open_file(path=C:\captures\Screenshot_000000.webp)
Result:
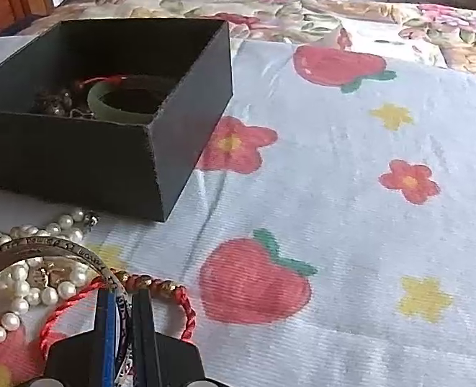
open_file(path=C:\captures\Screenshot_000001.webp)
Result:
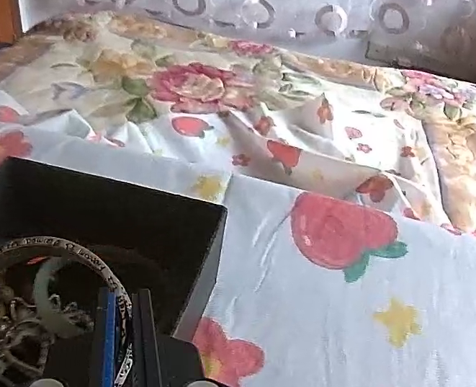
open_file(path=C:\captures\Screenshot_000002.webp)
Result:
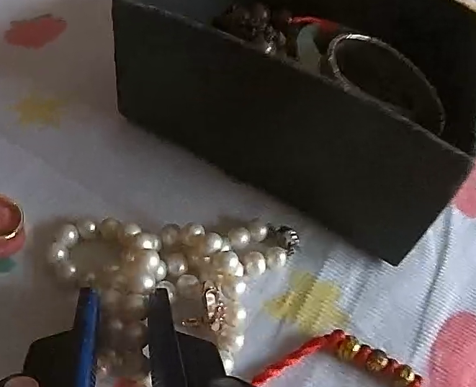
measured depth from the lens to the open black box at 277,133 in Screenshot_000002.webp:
0.141 meters
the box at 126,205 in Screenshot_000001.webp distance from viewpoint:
0.216 meters
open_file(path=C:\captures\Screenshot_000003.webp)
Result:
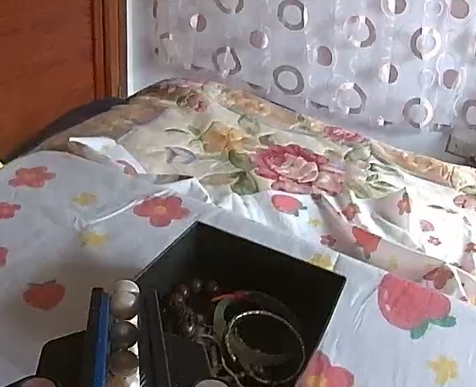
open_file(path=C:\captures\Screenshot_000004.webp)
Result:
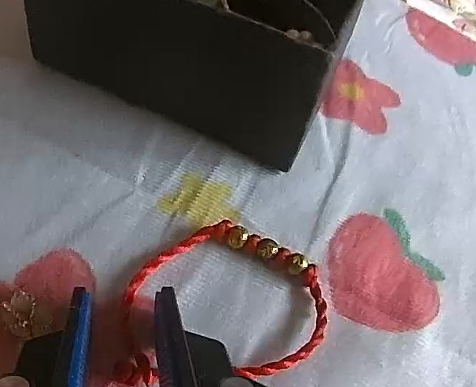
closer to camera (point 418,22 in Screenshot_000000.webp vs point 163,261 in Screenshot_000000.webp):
Point 163,261 in Screenshot_000000.webp
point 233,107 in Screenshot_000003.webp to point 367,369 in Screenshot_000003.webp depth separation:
1.083 meters
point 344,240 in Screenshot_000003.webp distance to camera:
0.887 meters
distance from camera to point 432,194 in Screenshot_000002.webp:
0.124 meters
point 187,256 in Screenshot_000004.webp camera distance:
0.141 meters
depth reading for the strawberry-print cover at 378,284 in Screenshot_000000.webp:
0.185 meters
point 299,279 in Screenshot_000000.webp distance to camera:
0.188 meters
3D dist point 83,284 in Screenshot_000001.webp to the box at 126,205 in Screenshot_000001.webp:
0.045 meters
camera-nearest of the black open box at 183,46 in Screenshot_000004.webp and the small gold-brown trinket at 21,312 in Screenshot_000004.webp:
The small gold-brown trinket
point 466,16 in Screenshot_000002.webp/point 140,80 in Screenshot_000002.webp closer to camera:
Point 140,80 in Screenshot_000002.webp
